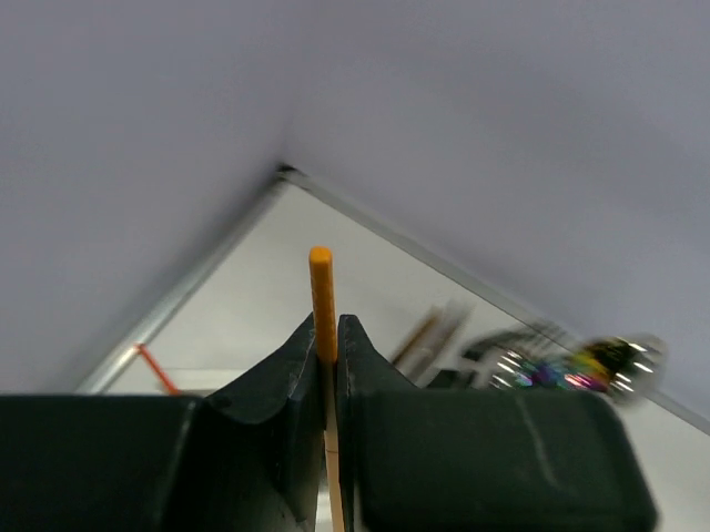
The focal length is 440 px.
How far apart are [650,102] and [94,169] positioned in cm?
45.8

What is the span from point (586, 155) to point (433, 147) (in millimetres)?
163

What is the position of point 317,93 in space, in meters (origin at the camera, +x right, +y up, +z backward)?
(-0.041, 0.221, -0.532)

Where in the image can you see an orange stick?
(322, 290)

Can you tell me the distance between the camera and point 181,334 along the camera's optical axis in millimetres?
458

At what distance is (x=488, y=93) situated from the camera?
441 mm

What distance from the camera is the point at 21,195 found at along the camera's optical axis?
0.805 ft

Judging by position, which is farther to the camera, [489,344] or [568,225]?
[568,225]

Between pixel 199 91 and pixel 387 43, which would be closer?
pixel 199 91

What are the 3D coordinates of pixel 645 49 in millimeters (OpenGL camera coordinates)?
(247, 188, -359)

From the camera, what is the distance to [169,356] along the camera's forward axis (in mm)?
443

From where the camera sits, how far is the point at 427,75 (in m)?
0.456

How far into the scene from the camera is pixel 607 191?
45.6 cm

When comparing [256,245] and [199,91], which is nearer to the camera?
[199,91]

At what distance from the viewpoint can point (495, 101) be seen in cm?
44.3

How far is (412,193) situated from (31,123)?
42.8cm

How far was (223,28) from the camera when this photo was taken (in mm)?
335

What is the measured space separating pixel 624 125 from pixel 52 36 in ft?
1.479
